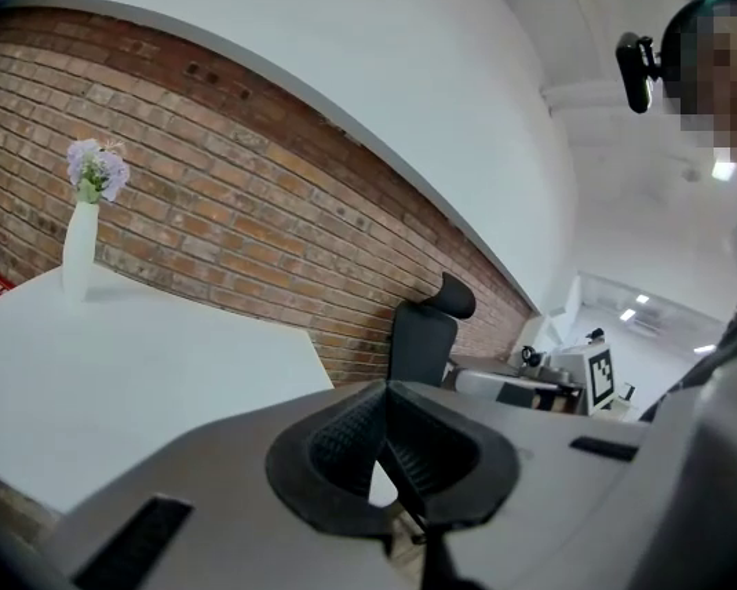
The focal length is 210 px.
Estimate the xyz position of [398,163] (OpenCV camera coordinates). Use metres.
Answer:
(0.096, -0.441, 0.611)

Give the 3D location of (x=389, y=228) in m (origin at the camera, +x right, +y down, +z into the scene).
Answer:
(0.081, -0.270, 0.805)

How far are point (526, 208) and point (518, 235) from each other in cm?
20.3

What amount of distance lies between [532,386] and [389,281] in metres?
0.766

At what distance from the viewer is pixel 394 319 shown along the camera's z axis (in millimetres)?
831

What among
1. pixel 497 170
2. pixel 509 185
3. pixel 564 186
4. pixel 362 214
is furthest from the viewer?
pixel 564 186

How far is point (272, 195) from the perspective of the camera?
1.860ft

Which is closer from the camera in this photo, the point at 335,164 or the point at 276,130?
the point at 276,130

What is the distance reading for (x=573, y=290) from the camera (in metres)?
1.911

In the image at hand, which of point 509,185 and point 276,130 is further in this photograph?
point 509,185

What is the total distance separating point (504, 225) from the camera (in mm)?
999

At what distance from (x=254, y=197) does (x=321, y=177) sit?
22.3 centimetres

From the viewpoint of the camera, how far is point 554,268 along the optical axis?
1.836m

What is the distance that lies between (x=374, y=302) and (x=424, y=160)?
597 mm

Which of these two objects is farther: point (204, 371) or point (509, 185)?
point (509, 185)

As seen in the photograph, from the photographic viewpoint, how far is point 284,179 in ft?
1.859

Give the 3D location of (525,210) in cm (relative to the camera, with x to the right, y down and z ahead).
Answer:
(103.8, -55.3, 108.9)

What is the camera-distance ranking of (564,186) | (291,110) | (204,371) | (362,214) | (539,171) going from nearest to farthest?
(204,371)
(291,110)
(362,214)
(539,171)
(564,186)

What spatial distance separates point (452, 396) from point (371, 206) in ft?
2.455

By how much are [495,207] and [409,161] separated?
23.79 inches

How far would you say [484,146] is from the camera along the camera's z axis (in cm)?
72.7

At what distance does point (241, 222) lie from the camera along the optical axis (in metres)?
0.555

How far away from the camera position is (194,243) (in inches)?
20.02
